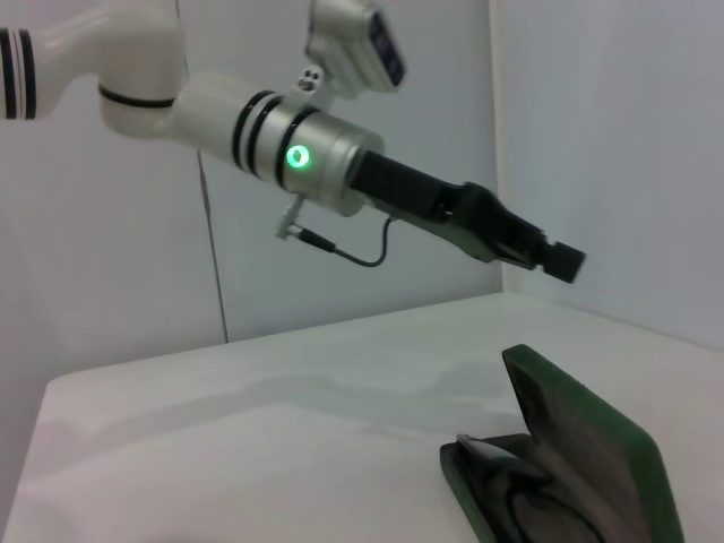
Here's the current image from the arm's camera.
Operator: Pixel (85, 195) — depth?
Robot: approximately 70.2 centimeters
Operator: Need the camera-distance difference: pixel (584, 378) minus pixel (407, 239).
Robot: approximately -26.7 centimeters
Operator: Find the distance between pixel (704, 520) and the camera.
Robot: approximately 38.1 centimeters
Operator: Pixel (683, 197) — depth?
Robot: approximately 63.8 centimeters
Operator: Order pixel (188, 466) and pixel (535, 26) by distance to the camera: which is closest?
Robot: pixel (188, 466)
